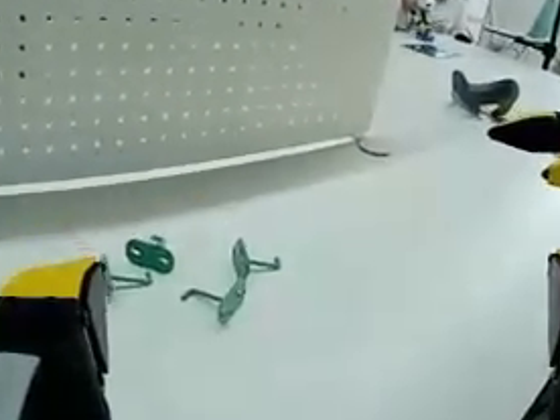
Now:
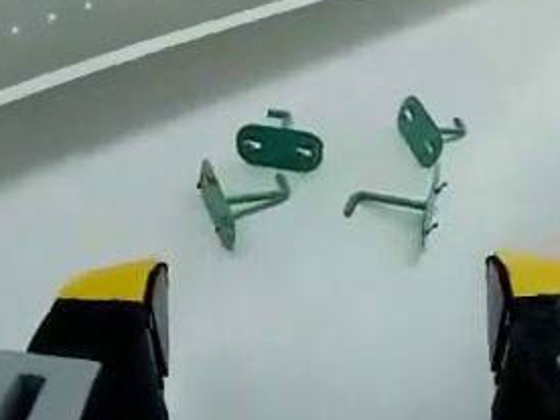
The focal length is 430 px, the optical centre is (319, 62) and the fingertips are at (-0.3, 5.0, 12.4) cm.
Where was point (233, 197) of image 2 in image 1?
[116, 276]
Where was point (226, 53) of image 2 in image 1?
[134, 195]
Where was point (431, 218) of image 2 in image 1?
[225, 308]
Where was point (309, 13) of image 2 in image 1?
[200, 176]
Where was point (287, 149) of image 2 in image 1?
[154, 257]
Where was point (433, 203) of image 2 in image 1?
[232, 301]
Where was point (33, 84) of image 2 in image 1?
[4, 188]
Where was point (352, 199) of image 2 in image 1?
[187, 292]
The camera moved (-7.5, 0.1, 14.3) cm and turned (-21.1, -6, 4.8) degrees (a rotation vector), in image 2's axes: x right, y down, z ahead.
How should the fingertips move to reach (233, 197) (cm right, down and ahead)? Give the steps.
Same point in image 1: (116, 276)
Lens distortion: too large to triangulate
Estimated depth ≈ 19.5 cm
Right of the camera ≈ -4.1 cm
Down from the camera ≈ 6.4 cm
From the fingertips = (right, down, depth) - fingertips = (-4.1, 6.4, 19.5) - (-0.3, 5.0, 12.4) = (-3.8, 1.4, 7.1) cm
Would closing now pinch that exact spot? no
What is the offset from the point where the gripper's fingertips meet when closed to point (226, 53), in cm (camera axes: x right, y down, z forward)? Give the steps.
Same point in image 1: (134, 195)
Lens distortion: too large to triangulate
Estimated depth ≈ 29.9 cm
Right of the camera = (x - centre x) × depth / focal length = (226 - 319) × 29.9 / 430 = -6.5 cm
Down from the camera = (y - centre y) × depth / focal length = (53 - 62) × 29.9 / 430 = -0.6 cm
From the fingertips = (right, down, depth) - fingertips = (-6.5, -0.6, 29.9) - (-0.3, 5.0, 12.4) = (-6.2, -5.6, 17.5) cm
Would closing now pinch that exact spot? no
